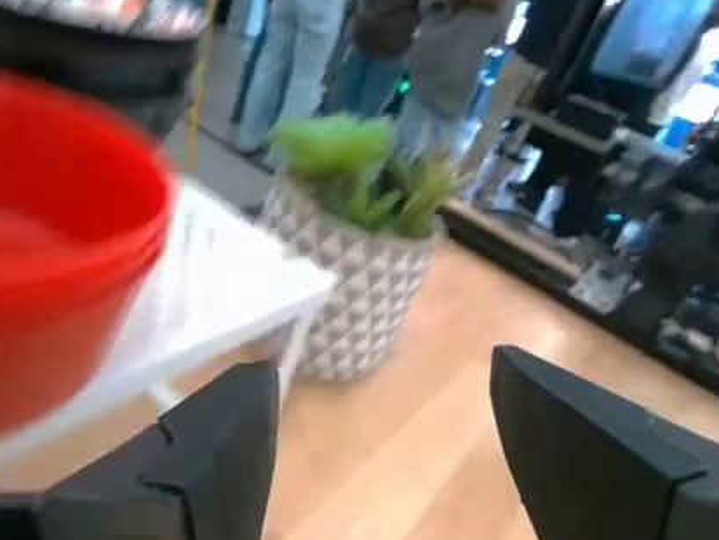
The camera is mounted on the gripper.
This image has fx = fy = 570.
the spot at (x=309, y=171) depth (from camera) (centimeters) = 38.6
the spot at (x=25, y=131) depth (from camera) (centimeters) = 17.7
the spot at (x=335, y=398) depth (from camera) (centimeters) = 40.9
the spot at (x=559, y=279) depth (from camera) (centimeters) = 74.4
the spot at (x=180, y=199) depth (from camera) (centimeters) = 28.1
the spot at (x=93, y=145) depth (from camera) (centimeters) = 17.5
